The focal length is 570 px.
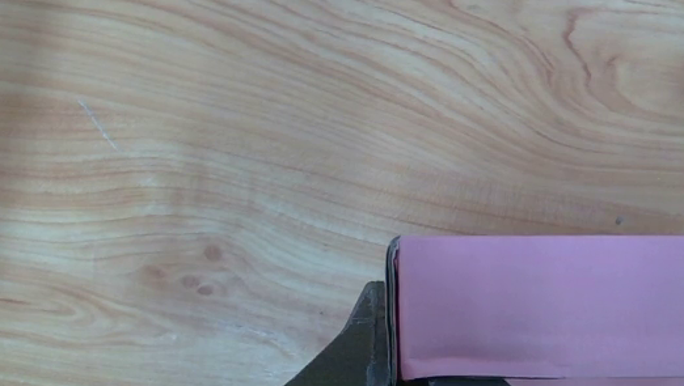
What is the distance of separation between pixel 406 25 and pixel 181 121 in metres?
0.077

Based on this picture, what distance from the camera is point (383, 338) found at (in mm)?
103

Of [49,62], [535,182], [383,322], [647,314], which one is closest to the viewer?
[647,314]

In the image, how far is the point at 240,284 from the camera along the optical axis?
0.567ft

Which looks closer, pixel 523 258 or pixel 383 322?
pixel 523 258

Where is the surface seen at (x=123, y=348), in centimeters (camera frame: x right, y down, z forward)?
(-6.4, 4.7, 17.4)

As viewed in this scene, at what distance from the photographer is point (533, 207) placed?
0.167m

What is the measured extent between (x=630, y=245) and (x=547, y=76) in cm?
10.1

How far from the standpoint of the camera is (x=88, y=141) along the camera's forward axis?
18.6 centimetres

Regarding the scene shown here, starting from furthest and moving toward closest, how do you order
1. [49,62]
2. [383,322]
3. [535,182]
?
[49,62]
[535,182]
[383,322]

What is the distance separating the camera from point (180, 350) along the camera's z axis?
171 mm

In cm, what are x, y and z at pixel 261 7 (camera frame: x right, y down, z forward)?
(-2.5, -5.9, 18.8)

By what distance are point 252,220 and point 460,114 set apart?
7.2 centimetres

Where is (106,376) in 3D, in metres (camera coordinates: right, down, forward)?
(-0.069, 0.055, 0.173)

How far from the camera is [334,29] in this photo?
18.4cm

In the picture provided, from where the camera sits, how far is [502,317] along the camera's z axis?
0.084 m

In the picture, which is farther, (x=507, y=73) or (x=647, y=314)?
(x=507, y=73)

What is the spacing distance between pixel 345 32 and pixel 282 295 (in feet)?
0.277

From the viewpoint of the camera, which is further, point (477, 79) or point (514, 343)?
point (477, 79)

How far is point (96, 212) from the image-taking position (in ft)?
0.596

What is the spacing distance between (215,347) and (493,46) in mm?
125

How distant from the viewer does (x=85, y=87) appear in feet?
0.621

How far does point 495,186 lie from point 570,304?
89 millimetres
